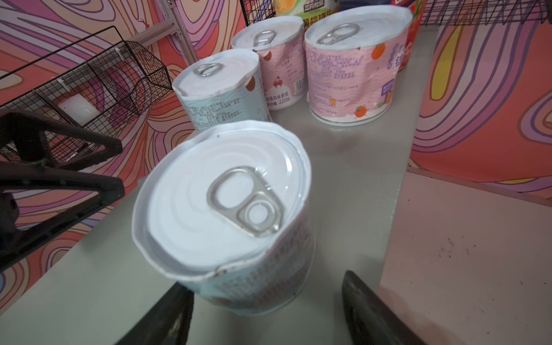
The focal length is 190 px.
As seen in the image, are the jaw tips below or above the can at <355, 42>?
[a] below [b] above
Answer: [a] below
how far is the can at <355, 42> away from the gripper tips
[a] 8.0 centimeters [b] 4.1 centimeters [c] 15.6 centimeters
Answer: [c] 15.6 centimeters
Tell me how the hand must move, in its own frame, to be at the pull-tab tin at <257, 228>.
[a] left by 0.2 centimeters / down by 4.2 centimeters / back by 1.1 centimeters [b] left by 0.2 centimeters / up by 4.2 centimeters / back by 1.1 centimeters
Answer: [b] left by 0.2 centimeters / up by 4.2 centimeters / back by 1.1 centimeters
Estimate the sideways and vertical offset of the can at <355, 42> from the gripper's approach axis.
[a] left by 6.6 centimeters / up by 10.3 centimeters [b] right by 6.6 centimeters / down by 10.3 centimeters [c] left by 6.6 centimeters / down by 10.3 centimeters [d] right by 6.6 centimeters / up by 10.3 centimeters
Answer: [d] right by 6.6 centimeters / up by 10.3 centimeters
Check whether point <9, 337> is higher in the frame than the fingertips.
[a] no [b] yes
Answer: [a] no
